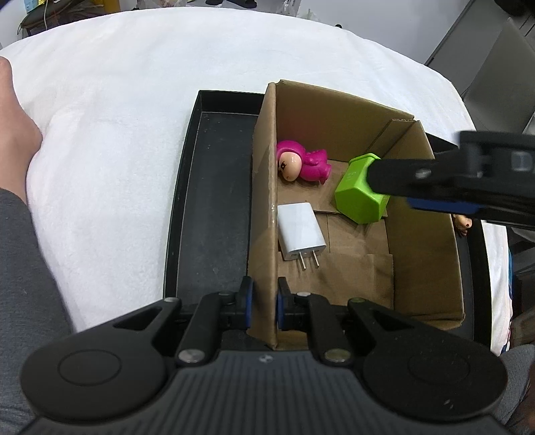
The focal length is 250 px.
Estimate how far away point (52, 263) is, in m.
0.198
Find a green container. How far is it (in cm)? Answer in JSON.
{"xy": [364, 206], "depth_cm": 21.8}
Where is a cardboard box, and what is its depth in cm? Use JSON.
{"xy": [400, 262], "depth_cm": 22.7}
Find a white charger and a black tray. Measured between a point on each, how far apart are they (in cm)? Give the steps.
White charger: pixel (301, 239), depth ≈ 21.2 cm
Black tray: pixel (210, 212), depth ≈ 24.2 cm
Gap across the image ≈ 8.8 cm
Depth gap = 24.2 - 21.2 = 3.0 cm
Straight-line distance = √(gap across the image² + depth gap²) = √(8.8² + 3.0²) = 9.3 cm
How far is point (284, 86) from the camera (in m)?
0.182
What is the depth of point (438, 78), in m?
0.457
